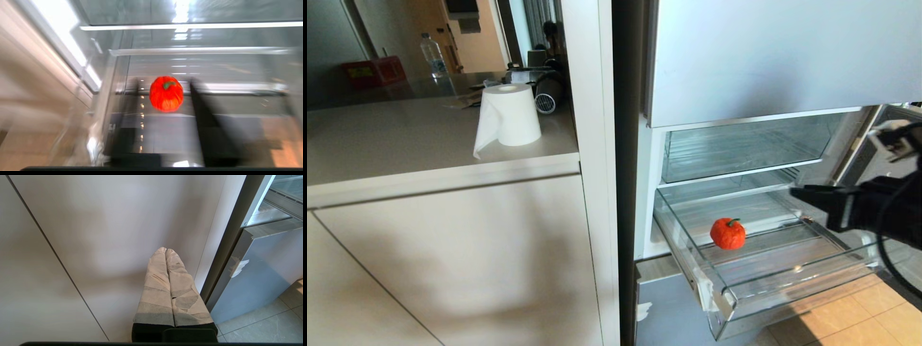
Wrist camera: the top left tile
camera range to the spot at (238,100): 0.428m.
